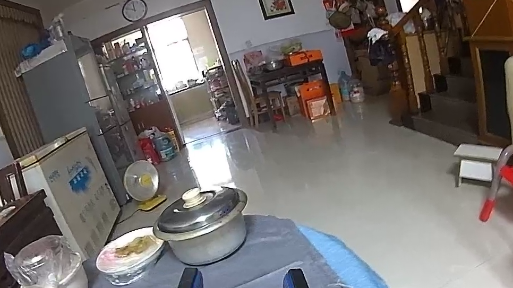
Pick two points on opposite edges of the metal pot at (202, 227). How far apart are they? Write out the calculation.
Physical size ≈ 20.0 cm
Opposite edges: (154, 226), (245, 226)
Size in the image = 245 − 154 = 91 px
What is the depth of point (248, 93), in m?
4.569
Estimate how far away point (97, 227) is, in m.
2.288
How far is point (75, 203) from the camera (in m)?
2.039
